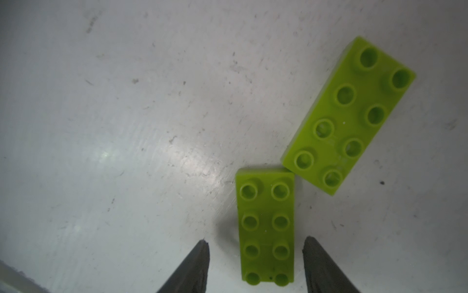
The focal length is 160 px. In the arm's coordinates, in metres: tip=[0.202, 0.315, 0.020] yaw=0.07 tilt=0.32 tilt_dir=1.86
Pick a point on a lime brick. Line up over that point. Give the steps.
Lime brick: pixel (266, 225)
Spot straight below the gripper: (247, 244)
Offset right in the image ≈ 0.010 m
Offset up in the image ≈ 0.014 m
Image right, in the arm's axes = (cos(yaw), sin(yaw)) = (cos(0.07), sin(0.07)) = (0.998, 0.070)
Image up, in the arm's axes = (-sin(yaw), cos(yaw)) = (-0.070, 0.998)
Move = offset right · image right + offset up · image up = 0.010 · (0.998, 0.070) + 0.014 · (-0.070, 0.998) = (0.009, 0.015) m
Goal = tip + move = (0.202, 0.315) + (0.009, 0.015) = (0.211, 0.330) m
Length of the move = √(0.009² + 0.015²) = 0.017 m
Lined up before moving (within 0.02 m)? 0.017 < 0.02, so yes
